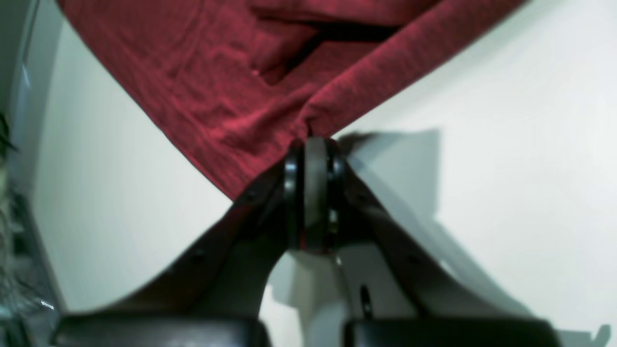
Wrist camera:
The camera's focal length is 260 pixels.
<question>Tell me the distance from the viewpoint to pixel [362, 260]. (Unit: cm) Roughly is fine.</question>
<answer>About 8 centimeters.</answer>
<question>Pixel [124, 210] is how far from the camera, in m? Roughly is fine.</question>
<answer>0.16 meters, roughly.</answer>
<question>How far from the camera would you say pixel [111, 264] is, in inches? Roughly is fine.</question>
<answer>The depth is 7 inches.</answer>
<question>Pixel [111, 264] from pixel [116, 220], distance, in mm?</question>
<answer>It comes to 30 millimeters.</answer>
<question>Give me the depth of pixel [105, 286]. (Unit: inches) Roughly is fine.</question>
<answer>7 inches.</answer>
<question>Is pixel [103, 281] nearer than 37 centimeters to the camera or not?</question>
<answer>Yep.</answer>
